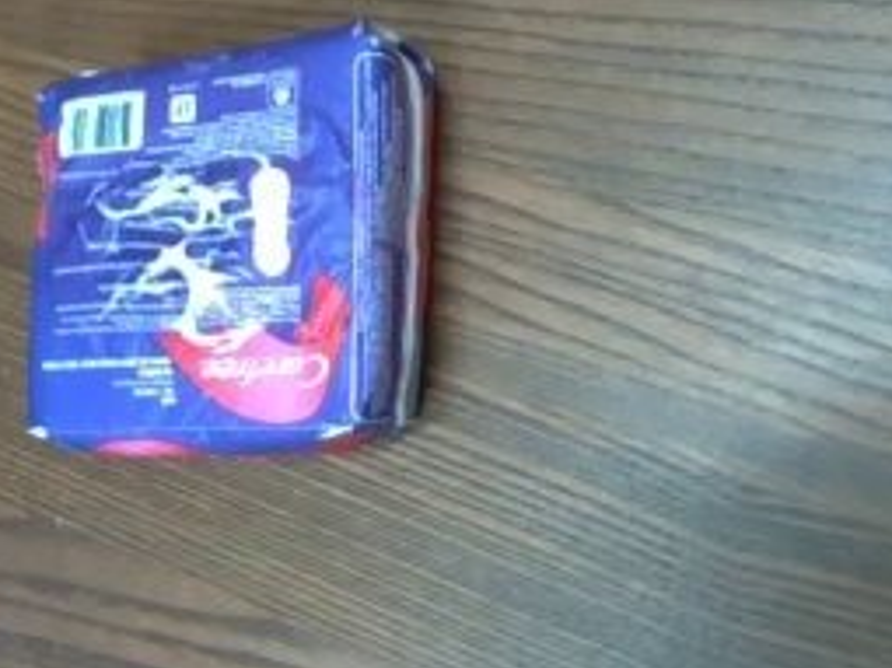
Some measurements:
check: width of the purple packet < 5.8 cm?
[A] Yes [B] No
B

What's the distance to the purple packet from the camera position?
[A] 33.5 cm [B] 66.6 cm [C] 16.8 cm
A

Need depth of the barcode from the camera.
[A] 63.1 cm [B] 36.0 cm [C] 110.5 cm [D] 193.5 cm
B

